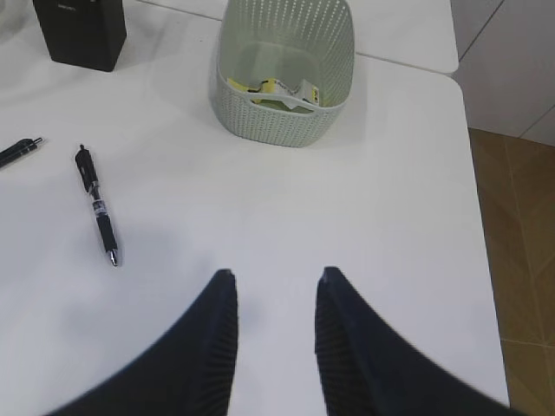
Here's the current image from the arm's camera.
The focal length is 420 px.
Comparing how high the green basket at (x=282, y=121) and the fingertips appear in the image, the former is higher.
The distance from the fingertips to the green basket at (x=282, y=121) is 35.8 cm.
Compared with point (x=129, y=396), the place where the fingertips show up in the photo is higher.
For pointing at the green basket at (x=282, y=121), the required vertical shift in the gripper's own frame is down.
